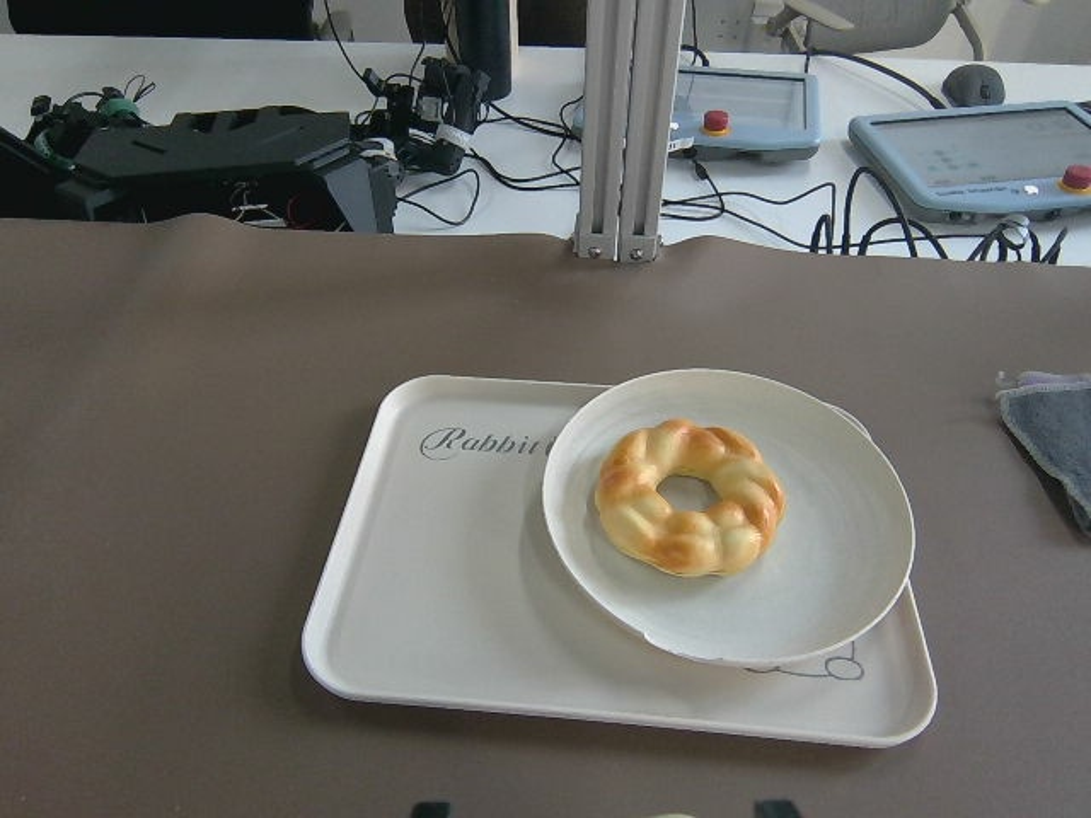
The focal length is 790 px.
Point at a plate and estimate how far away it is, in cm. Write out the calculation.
Pixel: (831, 575)
Endpoints: (543, 493), (915, 542)
Apparent size = √((915 − 543)² + (542 − 493)²) = 375 px
Actual size ≈ 19.9 cm
Depth = focal length × actual size / apparent size = 790 × 19.9 / 375 = 41.9 cm
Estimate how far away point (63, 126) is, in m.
0.807
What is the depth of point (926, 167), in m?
0.912
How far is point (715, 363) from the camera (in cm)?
55.2
